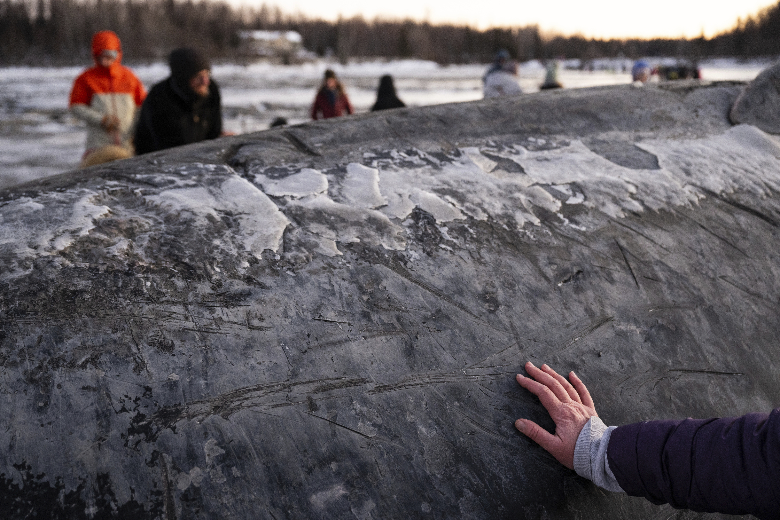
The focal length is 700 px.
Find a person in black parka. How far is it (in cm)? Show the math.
Pixel: (180, 105)
Opposite edges: (154, 151), (207, 59)
Span in the image = √((207 - 154)² + (151 - 59)²) = 106 px
Physical span ≈ 66.3 cm
Depth = focal length · physical span / span in the image = 700 · 66.3 / 106 = 437.8 cm
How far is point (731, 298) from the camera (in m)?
2.493
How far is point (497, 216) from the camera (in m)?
2.435
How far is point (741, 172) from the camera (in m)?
2.966
